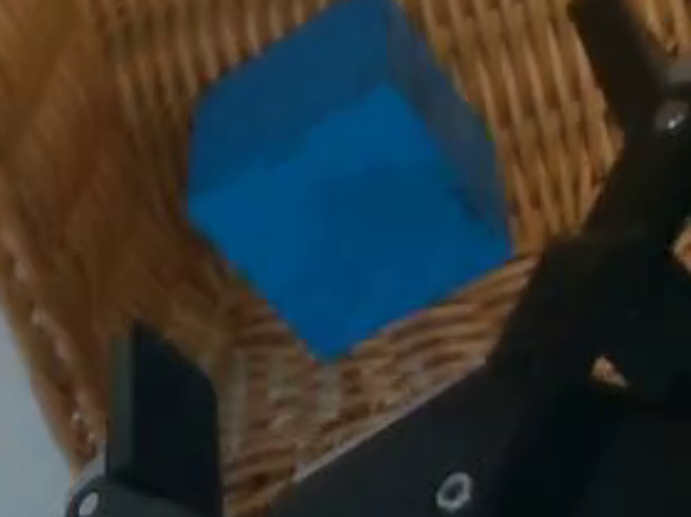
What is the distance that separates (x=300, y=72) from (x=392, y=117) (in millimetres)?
32

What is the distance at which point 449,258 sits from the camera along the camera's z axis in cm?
31.2

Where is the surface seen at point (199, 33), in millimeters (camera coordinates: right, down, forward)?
(-33, -50, 343)

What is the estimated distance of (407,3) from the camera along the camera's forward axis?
0.340 meters

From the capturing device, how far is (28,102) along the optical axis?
0.318 metres

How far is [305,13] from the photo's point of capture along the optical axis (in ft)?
1.116

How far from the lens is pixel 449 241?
31.0 cm

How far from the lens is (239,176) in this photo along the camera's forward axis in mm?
302

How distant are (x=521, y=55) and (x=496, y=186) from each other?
0.033m

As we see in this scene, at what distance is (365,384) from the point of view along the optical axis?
36.6 cm

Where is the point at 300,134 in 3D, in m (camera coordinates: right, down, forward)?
(-0.009, -0.024, 0.298)

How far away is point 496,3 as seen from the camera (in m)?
0.342

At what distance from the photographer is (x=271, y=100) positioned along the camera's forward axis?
320mm

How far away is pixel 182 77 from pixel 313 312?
6.8cm

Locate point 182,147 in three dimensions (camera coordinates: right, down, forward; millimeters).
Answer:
(-39, -26, 357)
